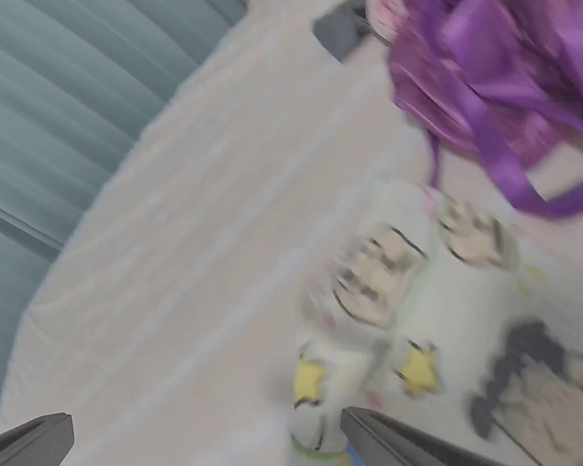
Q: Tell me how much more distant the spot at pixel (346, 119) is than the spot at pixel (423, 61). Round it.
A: 9 cm
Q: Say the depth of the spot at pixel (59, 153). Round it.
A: 94 cm
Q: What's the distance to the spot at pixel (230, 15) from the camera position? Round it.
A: 112 cm
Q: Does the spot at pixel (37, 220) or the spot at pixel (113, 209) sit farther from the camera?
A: the spot at pixel (37, 220)
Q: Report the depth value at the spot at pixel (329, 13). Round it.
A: 32 cm
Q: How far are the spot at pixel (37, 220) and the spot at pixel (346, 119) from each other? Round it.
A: 135 cm
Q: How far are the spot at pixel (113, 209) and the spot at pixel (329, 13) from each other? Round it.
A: 57 cm
